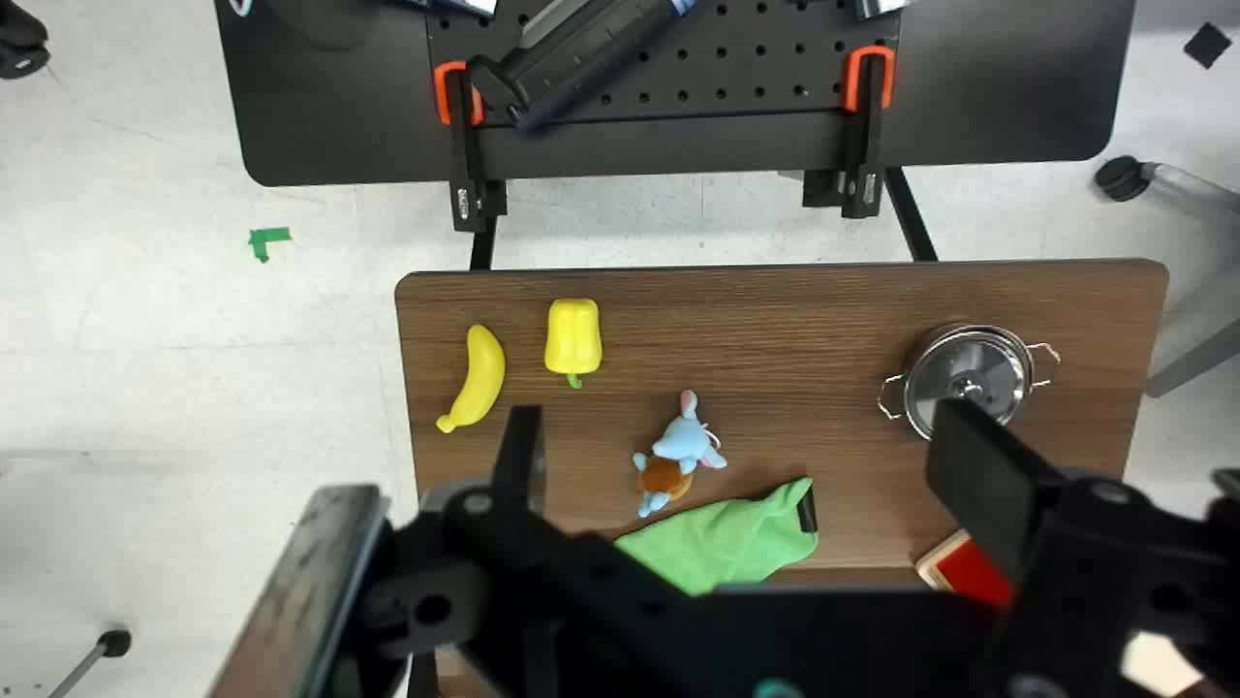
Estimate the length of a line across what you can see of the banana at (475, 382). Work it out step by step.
Real size: about 8.4 cm
Edges: (461, 425), (493, 335)
Size in the image = sqrt((493 - 461)^2 + (425 - 335)^2) = 96 px
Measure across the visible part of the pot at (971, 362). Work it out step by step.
Real size: about 15.3 cm
Edges: (878, 393), (1060, 357)
Size in the image = sqrt((1060 - 878)^2 + (393 - 357)^2) = 186 px
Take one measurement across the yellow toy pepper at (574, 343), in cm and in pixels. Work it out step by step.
Real size: about 4.3 cm
Edges: (546, 343), (601, 343)
Size in the image = 601 - 546 = 55 px
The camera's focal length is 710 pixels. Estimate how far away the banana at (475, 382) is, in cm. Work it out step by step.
Depth = focal length * real size / size in the image = 710 * 8.4 / 96 = 62.1 cm
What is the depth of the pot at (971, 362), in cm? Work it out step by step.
Depth = focal length * real size / size in the image = 710 * 15.3 / 186 = 58.4 cm
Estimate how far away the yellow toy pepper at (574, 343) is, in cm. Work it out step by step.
Depth = focal length * real size / size in the image = 710 * 4.3 / 55 = 55.5 cm
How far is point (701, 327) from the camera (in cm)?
59.5
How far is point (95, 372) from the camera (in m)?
1.402
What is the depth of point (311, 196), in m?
1.281
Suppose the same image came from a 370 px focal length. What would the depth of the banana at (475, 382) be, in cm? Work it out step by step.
Depth = focal length * real size / size in the image = 370 * 8.4 / 96 = 32.4 cm
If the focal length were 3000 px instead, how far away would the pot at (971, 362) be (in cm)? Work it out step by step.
Depth = focal length * real size / size in the image = 3000 * 15.3 / 186 = 246.8 cm
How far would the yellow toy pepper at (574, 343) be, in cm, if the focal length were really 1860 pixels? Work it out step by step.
Depth = focal length * real size / size in the image = 1860 * 4.3 / 55 = 145.4 cm
